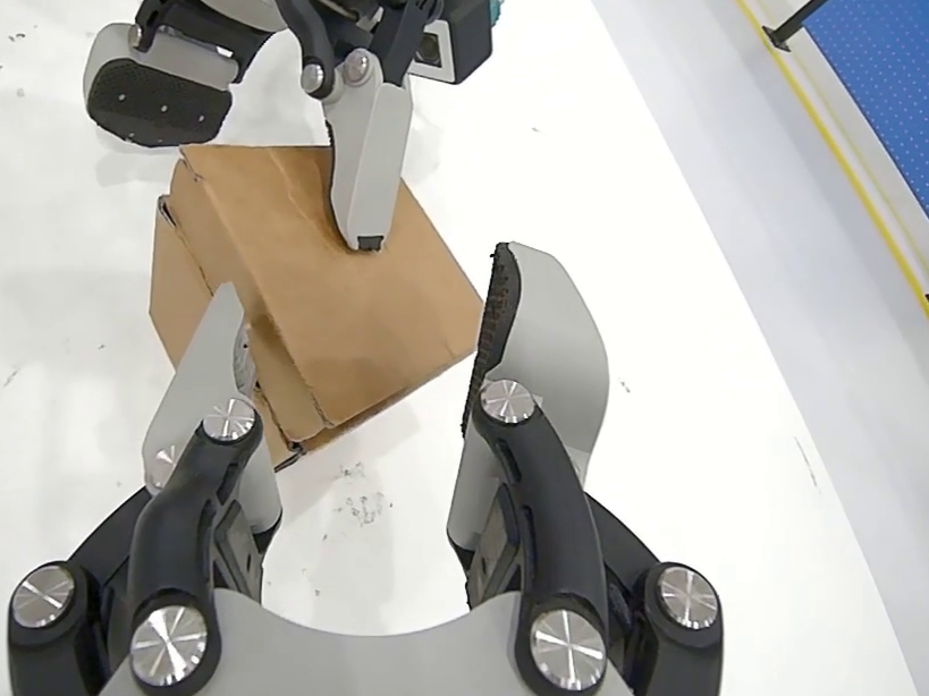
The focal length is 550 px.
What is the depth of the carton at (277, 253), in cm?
15.0
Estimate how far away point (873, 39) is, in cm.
201.1
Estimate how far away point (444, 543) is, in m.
0.224
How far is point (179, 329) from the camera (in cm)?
18.5
